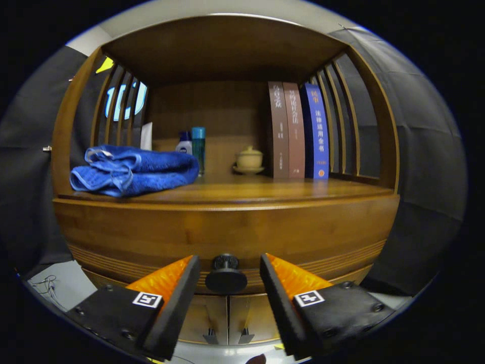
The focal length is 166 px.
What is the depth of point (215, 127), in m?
0.472
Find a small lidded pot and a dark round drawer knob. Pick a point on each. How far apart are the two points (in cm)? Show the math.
Small lidded pot: at (249, 159), depth: about 40.4 cm
Dark round drawer knob: at (226, 275), depth: about 12.1 cm
Gap in the image plane: about 17.5 cm
Depth gap = 40.4 - 12.1 = 28.3 cm
Total distance = sqrt(gap in the image plane^2 + depth gap^2) = sqrt(17.5^2 + 28.3^2) = 33.3 cm
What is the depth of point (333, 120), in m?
0.328
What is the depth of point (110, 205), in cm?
14.8
